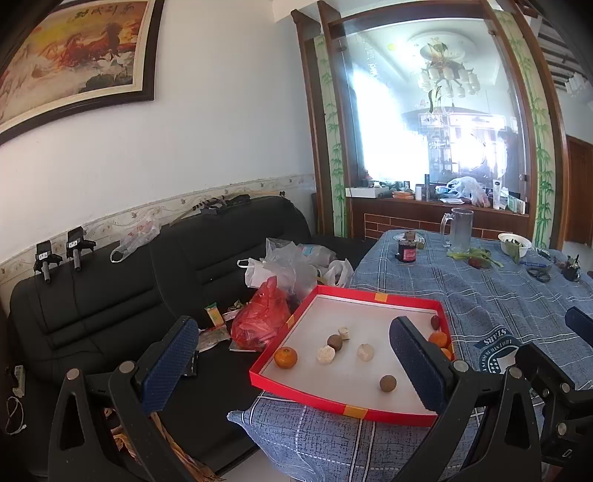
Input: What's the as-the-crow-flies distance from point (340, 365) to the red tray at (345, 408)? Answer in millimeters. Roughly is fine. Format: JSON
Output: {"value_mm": 86}
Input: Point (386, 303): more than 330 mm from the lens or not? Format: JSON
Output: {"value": true}
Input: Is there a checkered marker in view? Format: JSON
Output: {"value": false}
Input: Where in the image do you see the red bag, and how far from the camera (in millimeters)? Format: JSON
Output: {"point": [259, 323], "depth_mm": 724}
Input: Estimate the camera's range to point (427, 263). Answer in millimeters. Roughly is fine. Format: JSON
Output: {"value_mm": 580}
